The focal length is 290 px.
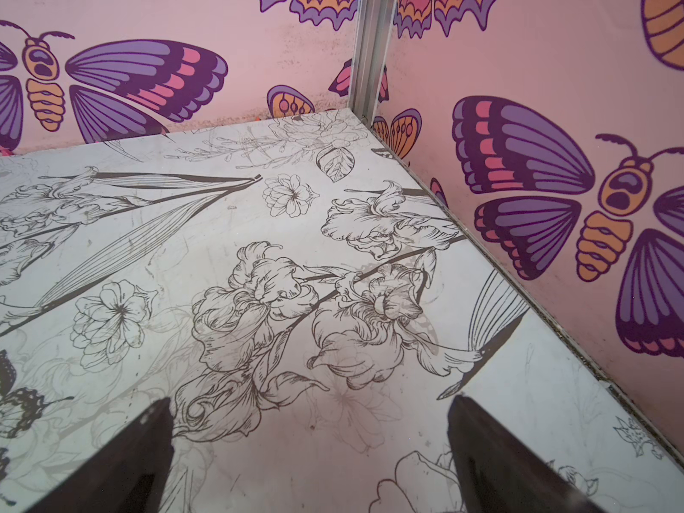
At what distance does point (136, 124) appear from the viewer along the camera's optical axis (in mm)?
350

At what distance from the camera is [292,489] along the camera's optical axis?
0.480 feet

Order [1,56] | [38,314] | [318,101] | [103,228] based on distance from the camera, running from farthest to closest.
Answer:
[318,101]
[1,56]
[103,228]
[38,314]

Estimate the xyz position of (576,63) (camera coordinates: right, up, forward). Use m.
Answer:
(0.164, 0.127, 0.221)

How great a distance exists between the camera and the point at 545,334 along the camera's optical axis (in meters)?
0.222

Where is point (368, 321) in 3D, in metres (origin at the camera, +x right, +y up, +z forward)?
(0.018, -0.043, 0.211)

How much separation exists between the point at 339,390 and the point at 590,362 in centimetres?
22.0

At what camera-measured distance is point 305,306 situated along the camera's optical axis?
21.2 centimetres

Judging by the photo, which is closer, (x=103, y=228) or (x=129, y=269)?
(x=129, y=269)

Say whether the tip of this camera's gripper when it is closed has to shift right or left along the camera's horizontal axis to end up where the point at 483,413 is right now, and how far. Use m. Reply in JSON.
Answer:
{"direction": "right", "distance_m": 0.050}

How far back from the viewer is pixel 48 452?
5.43 inches

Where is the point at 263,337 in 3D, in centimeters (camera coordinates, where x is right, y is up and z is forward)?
(-5.5, -5.1, 19.4)

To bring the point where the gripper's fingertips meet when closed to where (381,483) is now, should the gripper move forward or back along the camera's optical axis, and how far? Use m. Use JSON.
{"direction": "forward", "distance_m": 0.059}

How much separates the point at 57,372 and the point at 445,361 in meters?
0.246

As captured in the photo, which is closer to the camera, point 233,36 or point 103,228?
point 103,228

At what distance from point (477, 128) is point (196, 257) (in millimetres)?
293

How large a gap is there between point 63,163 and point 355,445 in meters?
0.386

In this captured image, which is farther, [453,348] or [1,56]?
[1,56]

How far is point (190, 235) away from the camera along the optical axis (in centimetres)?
24.1

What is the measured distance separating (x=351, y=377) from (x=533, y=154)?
23.1 centimetres

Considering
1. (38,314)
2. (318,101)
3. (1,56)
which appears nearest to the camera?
(38,314)

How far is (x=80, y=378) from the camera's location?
0.528 ft

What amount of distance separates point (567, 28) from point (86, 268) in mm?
395

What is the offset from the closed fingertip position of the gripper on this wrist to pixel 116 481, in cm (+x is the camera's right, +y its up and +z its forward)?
(-4.4, -0.1, -3.1)

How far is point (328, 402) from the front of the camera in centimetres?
17.5

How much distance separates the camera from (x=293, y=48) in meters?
0.378

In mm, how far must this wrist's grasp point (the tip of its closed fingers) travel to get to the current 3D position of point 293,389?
87
